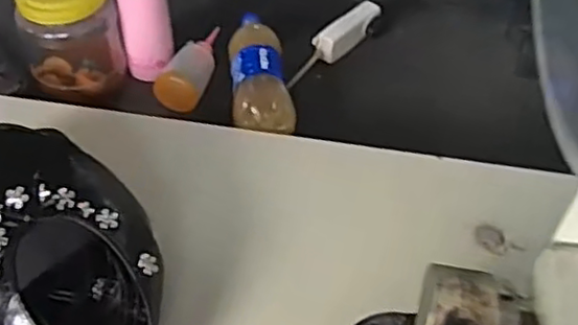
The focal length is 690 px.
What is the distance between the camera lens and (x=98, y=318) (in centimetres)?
61.4

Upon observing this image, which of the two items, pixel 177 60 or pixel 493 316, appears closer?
pixel 493 316

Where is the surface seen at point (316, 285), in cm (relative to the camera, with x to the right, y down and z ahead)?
(2.4, 11.8, 68.1)

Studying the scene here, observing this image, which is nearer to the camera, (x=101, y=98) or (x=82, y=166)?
(x=82, y=166)

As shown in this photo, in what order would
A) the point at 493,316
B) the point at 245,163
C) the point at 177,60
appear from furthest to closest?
the point at 177,60, the point at 245,163, the point at 493,316

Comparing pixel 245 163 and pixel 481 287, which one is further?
pixel 245 163

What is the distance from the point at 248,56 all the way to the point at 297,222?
30.9 cm

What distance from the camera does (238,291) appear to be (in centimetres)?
68.5

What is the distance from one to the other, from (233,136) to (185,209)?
9.7 cm

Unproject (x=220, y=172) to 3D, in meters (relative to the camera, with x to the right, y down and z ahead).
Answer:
(-0.077, 0.011, 0.754)

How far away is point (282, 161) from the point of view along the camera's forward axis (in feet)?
2.40

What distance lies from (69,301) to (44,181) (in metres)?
0.11

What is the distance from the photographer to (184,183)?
2.496 feet

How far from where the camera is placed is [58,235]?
24.14 inches

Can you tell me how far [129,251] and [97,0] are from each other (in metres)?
0.39

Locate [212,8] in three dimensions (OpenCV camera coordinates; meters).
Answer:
(-0.121, -0.240, 1.064)

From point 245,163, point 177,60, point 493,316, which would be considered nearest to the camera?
point 493,316

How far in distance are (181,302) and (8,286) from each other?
0.17 metres

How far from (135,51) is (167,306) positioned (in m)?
0.41

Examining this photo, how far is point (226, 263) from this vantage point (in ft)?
2.31

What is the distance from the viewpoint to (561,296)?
256 millimetres

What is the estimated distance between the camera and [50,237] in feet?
2.00

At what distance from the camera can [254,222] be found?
0.72m
